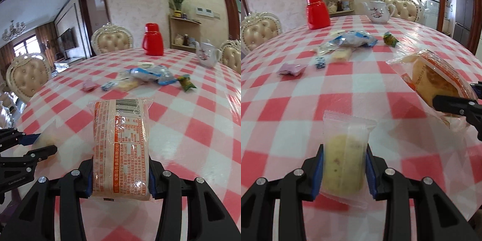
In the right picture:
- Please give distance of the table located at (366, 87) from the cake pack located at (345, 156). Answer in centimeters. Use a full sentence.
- A string stretched from the table located at (366, 87) to the cake pack located at (345, 156) would measure 14.1 centimeters.
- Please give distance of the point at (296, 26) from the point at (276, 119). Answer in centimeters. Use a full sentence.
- A string stretched from the point at (296, 26) to the point at (276, 119) would measure 149.4 centimeters.
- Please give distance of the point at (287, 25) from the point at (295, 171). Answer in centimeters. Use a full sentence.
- A string stretched from the point at (287, 25) to the point at (295, 171) would measure 163.9 centimeters.
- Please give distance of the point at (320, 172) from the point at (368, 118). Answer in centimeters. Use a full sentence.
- A string stretched from the point at (320, 172) to the point at (368, 118) would measure 10.4 centimeters.
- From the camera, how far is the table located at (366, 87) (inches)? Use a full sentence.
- Measured from the camera, the table located at (366, 87) is 8.5 inches away.
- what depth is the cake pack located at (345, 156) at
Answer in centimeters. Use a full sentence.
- The cake pack located at (345, 156) appears at a camera distance of 10.7 centimeters.
